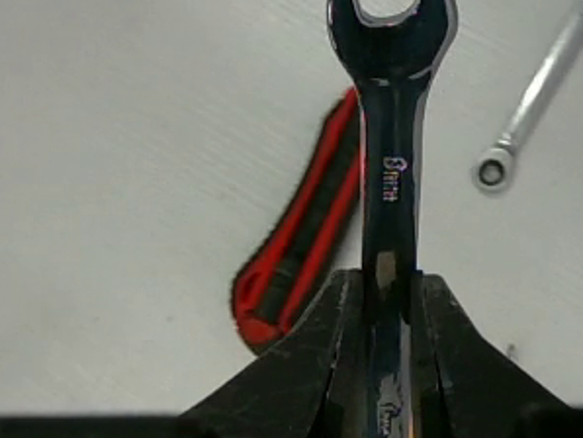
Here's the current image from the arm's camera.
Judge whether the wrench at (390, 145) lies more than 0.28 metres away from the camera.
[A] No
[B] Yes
A
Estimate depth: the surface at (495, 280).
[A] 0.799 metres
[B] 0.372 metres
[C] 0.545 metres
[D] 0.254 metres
B
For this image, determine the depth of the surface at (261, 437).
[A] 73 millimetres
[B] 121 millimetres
A
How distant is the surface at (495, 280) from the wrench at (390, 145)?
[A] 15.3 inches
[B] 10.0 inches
B
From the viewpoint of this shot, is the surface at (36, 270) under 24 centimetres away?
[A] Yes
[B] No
B
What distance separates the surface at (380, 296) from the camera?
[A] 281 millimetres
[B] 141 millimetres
B
